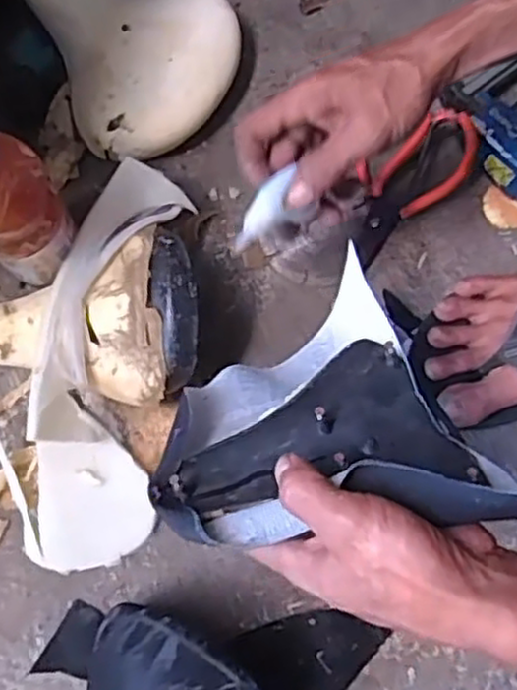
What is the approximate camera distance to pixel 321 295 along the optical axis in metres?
0.623

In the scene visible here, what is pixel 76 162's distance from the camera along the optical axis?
621mm

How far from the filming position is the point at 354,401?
0.456 m

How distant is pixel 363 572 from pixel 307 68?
1.577 ft

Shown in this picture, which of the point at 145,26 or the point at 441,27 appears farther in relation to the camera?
the point at 145,26

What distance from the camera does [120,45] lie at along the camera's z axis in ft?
1.925

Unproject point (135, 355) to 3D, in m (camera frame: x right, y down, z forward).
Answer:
(-0.091, 0.007, 0.526)

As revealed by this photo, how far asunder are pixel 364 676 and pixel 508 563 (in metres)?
0.269

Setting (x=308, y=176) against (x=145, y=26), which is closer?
(x=308, y=176)

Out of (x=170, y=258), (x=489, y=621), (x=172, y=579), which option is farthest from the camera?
(x=172, y=579)

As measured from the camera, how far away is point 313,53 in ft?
2.195

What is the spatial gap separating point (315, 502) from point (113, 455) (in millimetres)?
258

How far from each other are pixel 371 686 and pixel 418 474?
282 millimetres

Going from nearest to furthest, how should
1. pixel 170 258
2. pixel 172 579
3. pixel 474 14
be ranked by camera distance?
pixel 474 14 → pixel 170 258 → pixel 172 579

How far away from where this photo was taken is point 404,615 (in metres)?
0.343

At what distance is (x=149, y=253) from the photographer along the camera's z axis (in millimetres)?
531

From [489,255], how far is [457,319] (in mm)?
78

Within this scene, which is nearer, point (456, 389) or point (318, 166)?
point (318, 166)

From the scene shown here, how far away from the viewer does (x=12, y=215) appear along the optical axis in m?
0.452

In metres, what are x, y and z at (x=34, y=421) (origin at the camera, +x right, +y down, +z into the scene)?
(-0.162, 0.054, 0.519)

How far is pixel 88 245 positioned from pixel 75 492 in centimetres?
19.2

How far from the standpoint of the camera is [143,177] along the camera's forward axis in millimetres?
555

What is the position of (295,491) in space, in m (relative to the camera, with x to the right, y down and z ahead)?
(0.017, 0.071, 0.364)
